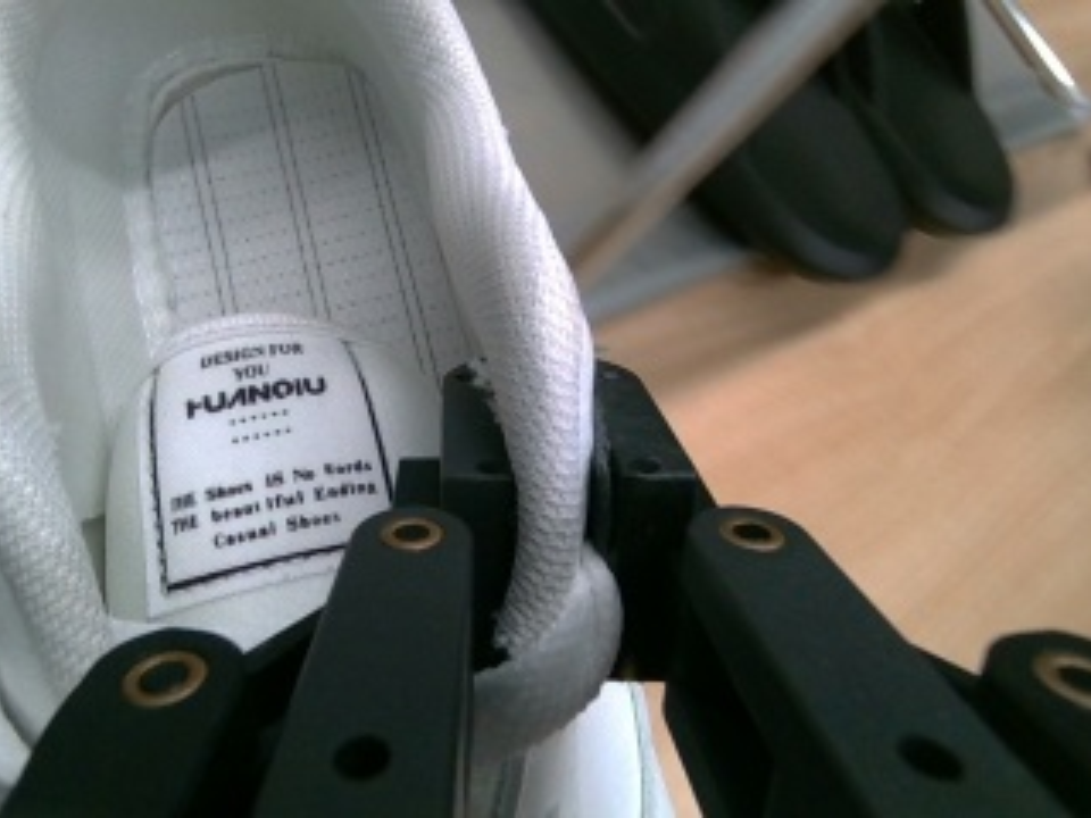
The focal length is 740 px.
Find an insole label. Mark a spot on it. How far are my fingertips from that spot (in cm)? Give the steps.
Where the fingertips would meet: pixel (526, 422), depth ~ 11.2 cm
Insole label: pixel (271, 468), depth ~ 11.3 cm
Ahead = object depth - fingertip depth = 11.3 - 11.2 = 0.1 cm
Right of the fingertips ~ -3.9 cm
Down from the fingertips ~ 0.7 cm
Straight-line distance = sqrt(ahead**2 + right**2 + down**2) = sqrt(0.1**2 + (-3.9)**2 + 0.7**2) = 4.0 cm
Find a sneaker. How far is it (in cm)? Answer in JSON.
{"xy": [233, 243], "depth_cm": 15.2}
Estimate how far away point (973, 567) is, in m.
0.304
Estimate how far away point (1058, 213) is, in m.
0.425
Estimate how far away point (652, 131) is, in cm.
29.2
